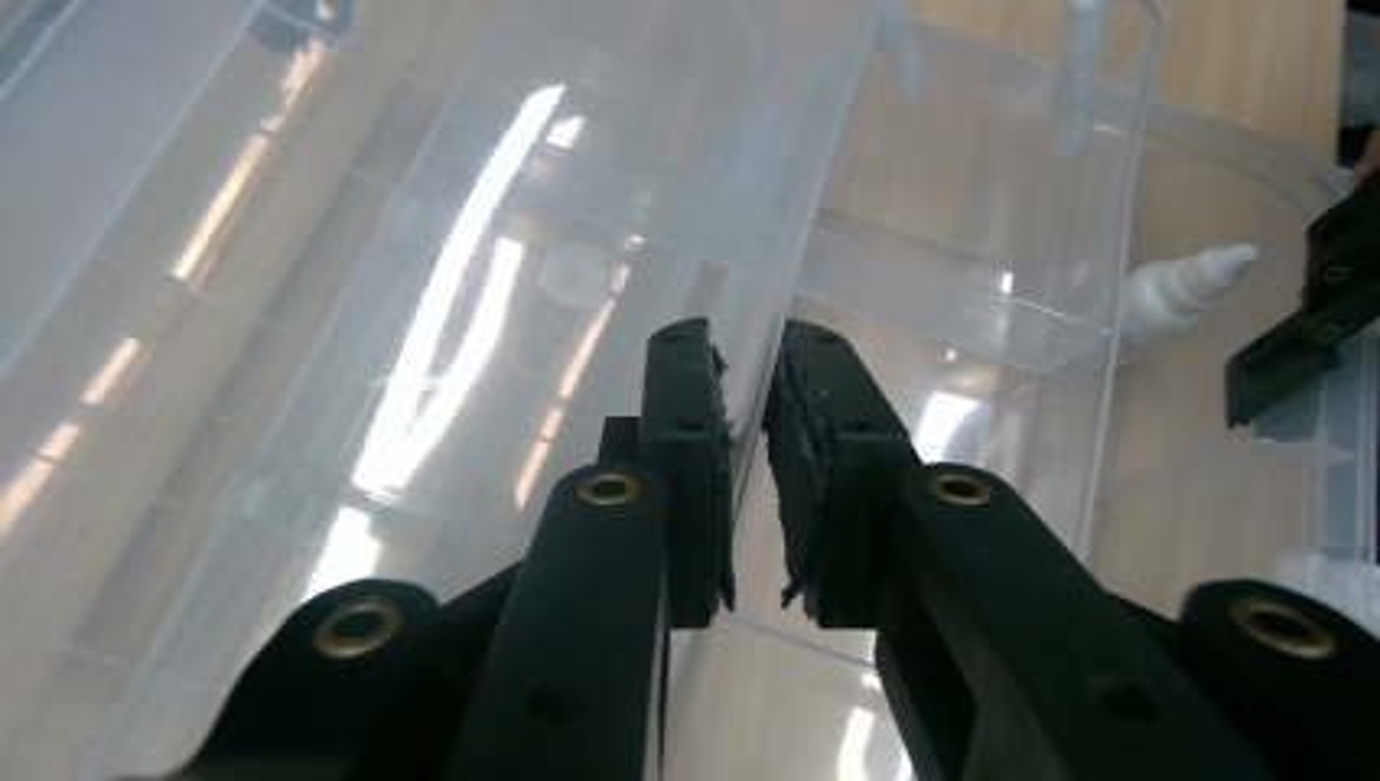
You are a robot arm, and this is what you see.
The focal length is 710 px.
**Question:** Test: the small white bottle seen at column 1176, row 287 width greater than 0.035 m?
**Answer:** no

